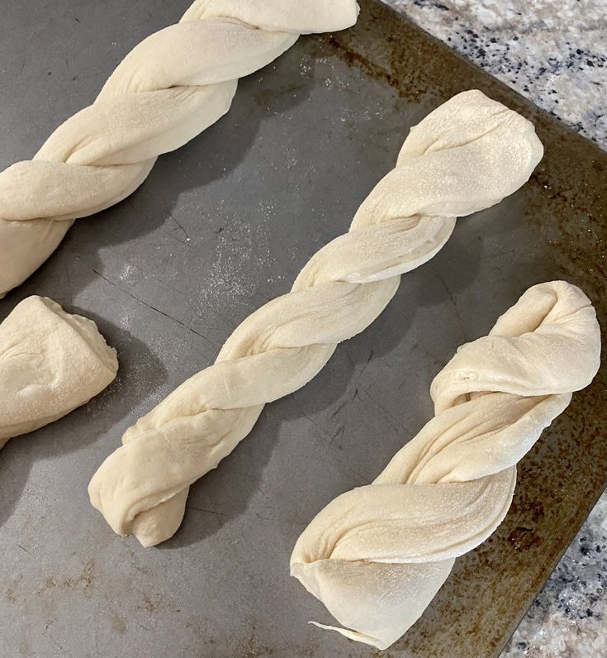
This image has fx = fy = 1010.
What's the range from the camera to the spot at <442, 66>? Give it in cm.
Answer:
About 36.6 centimetres from the camera.
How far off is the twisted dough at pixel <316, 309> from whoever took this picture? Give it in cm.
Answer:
Depth: 34.0 centimetres.
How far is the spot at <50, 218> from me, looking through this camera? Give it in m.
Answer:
Maybe 0.359 metres.
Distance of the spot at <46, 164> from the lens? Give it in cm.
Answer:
The camera is 35.0 centimetres from the spot at <46, 164>.
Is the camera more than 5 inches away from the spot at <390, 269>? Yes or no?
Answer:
yes
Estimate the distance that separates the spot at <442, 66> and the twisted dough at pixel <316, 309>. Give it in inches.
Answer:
About 4.1 inches, straight-line.
